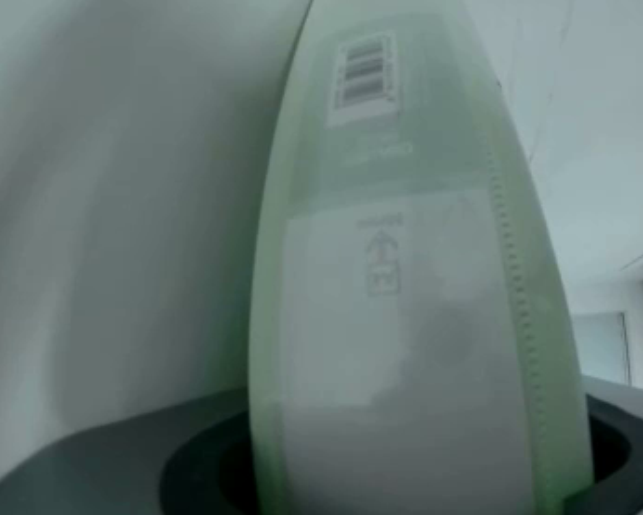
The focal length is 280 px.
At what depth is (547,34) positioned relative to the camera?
31.5 cm

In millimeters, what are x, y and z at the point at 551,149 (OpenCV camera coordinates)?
(625, -310, 572)

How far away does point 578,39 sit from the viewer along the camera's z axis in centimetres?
29.0

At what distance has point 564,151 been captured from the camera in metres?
0.559

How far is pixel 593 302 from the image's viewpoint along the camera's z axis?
154.4 centimetres

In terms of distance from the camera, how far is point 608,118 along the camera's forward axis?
0.401 m

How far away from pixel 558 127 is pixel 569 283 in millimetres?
1872

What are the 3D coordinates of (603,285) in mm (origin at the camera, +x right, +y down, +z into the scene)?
(2230, 293, 1520)

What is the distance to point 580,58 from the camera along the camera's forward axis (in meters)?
0.319

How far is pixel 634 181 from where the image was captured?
1.760ft

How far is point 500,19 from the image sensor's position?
1.095 feet

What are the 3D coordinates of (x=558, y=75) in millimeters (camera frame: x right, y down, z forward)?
(473, -400, 377)

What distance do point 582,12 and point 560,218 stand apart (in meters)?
0.897

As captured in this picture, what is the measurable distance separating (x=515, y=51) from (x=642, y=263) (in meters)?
1.926

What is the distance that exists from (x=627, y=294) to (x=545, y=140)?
6.991 feet

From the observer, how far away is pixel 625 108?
354mm

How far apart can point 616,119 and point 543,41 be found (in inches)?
13.21

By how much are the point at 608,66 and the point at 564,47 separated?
124 millimetres
